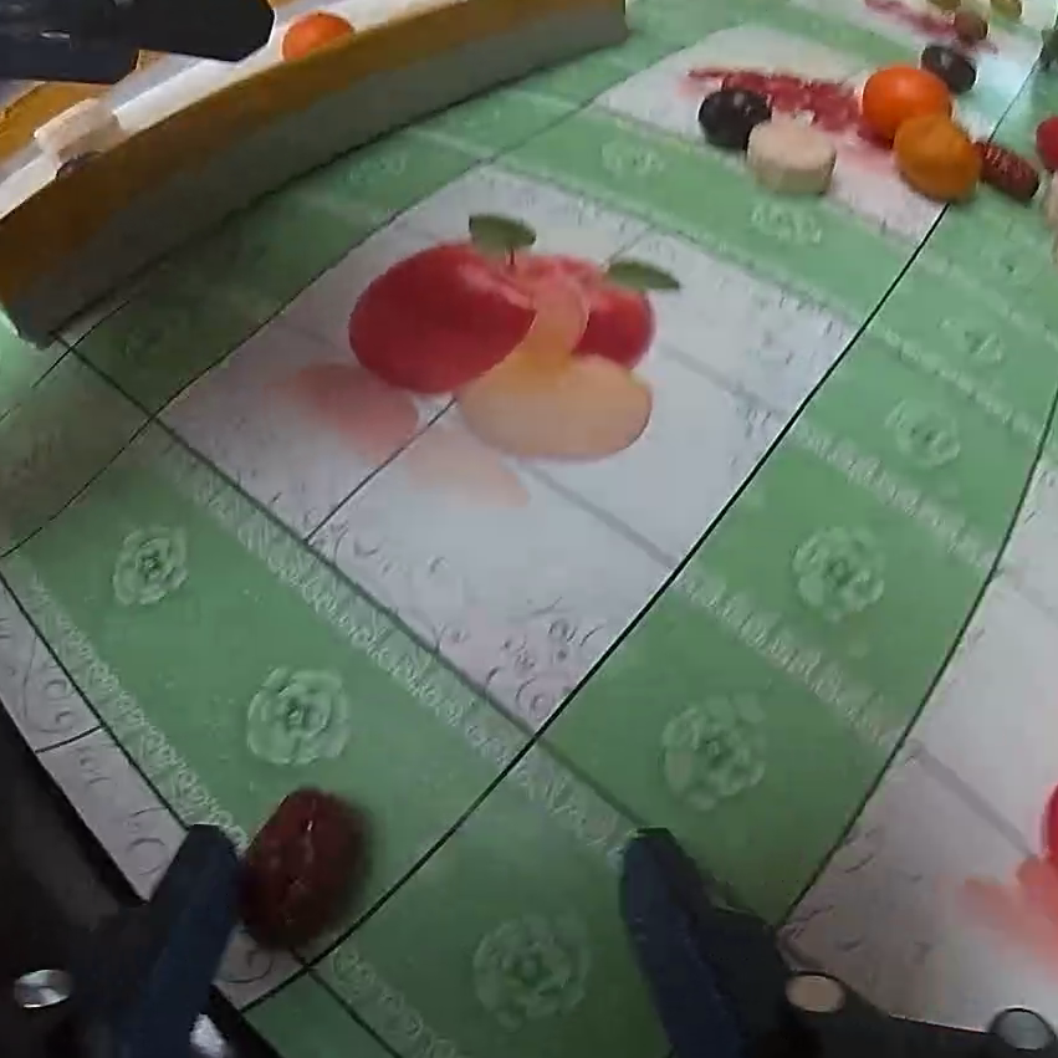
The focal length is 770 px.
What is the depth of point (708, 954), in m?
0.083
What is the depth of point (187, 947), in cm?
9.2
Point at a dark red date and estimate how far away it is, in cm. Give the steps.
Position in the image: (305, 865)
Opposite edges: (255, 834), (349, 907)
Apparent size = √((349 − 255)² + (907 − 834)²) = 119 px
True size ≈ 2.2 cm
Depth = focal length × true size / apparent size = 770 × 2.2 / 119 = 14.2 cm
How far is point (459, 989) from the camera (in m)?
0.126
